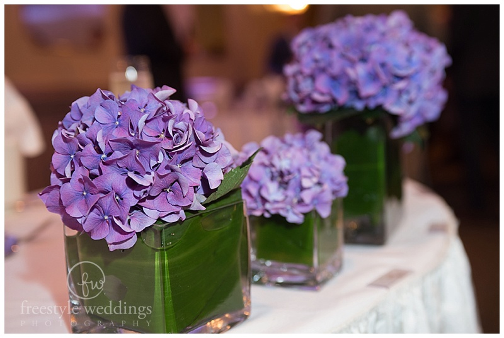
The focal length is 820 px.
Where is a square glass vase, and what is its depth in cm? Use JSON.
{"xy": [166, 276], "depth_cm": 71.6}
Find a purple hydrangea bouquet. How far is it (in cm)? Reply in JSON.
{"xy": [150, 214], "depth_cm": 70.2}
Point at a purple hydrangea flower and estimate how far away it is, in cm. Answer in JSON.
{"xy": [132, 163], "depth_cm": 69.7}
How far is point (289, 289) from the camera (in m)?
0.884
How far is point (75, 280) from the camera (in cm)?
76.3
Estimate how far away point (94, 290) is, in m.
0.750
